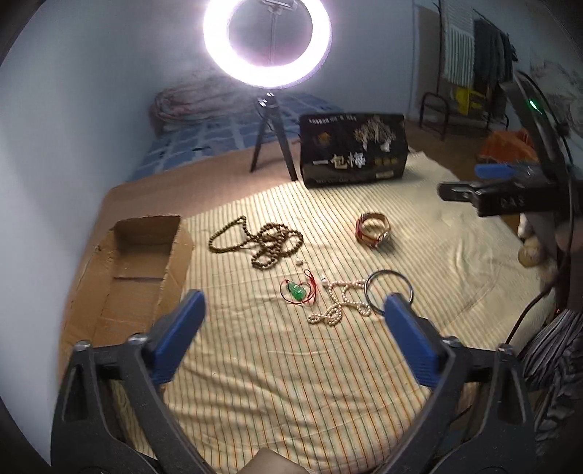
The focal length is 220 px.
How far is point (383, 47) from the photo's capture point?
1.322 metres

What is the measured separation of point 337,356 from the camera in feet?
0.729

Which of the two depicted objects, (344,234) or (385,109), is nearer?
(344,234)

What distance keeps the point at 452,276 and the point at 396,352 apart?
6.20 inches

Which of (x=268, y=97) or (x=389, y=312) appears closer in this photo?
(x=389, y=312)

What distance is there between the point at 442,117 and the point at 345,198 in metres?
2.448

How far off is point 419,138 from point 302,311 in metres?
1.829

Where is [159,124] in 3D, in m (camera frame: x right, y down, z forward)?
(-0.747, -0.597, 1.000)

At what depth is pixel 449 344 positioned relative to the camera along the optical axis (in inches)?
2.39

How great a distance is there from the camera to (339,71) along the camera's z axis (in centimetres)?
142.1

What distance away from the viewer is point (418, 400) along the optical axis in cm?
16.5

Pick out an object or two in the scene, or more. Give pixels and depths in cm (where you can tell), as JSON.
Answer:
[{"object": "tripod", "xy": [271, 107], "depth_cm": 42.0}, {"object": "brown bead necklace", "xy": [262, 243]}, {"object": "black printed bag", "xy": [352, 150], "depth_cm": 42.2}, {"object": "striped yellow cloth", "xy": [292, 365], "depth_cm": 21.9}, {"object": "open cardboard box", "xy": [142, 263], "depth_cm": 32.4}, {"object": "pearl strand", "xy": [339, 305]}]

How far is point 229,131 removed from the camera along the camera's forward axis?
2.738 feet

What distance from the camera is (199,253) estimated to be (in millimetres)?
348

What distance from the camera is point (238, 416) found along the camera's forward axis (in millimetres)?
175

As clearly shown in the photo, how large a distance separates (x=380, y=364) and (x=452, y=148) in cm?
189.4

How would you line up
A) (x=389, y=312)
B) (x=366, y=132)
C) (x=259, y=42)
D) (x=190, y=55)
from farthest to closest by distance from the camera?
(x=190, y=55), (x=366, y=132), (x=259, y=42), (x=389, y=312)

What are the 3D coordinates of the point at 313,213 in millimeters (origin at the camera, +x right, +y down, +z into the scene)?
(37, -30, 401)
